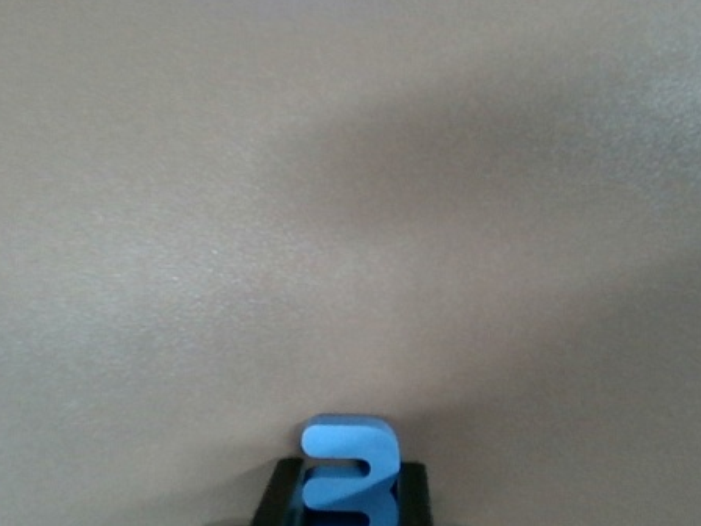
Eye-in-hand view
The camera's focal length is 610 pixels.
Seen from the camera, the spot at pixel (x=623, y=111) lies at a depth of six inches.
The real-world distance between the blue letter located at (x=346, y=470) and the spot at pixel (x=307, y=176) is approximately three inches.
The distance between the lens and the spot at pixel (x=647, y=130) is six inches.
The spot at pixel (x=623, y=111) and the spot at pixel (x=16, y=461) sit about seven inches from each other.
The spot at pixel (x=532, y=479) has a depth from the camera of six inches.
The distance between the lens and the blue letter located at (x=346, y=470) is six inches.
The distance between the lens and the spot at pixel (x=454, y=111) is six inches.
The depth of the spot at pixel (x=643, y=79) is six inches.
